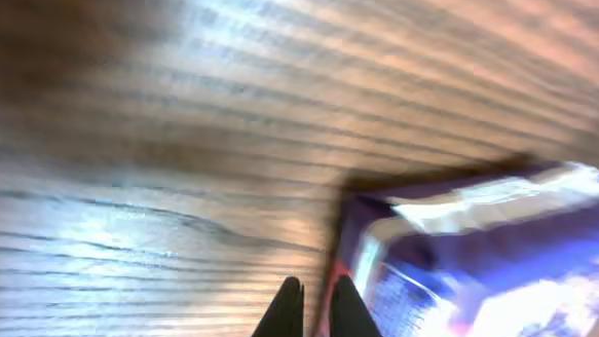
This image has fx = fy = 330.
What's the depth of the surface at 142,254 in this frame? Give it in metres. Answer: 0.099 metres
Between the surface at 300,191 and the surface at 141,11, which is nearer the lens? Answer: The surface at 141,11
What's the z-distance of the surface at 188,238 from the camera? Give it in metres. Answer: 0.103 metres
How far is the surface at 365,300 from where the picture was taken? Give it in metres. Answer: 0.107 metres
